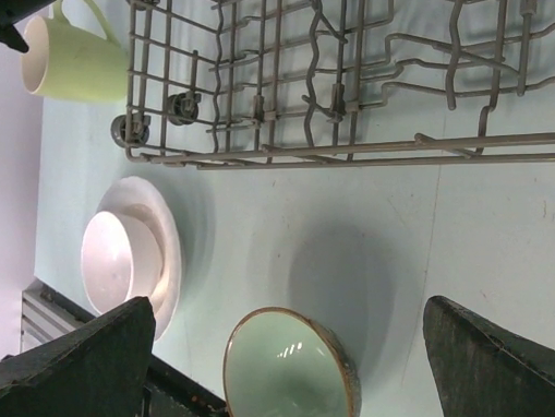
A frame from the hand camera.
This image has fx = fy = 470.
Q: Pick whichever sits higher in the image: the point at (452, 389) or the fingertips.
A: the fingertips
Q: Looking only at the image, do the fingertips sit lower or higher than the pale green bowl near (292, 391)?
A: higher
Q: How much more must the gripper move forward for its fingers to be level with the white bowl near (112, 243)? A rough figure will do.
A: 10 inches
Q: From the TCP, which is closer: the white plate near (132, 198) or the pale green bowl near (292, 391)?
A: the pale green bowl
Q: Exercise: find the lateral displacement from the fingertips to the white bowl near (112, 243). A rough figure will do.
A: left by 8 inches
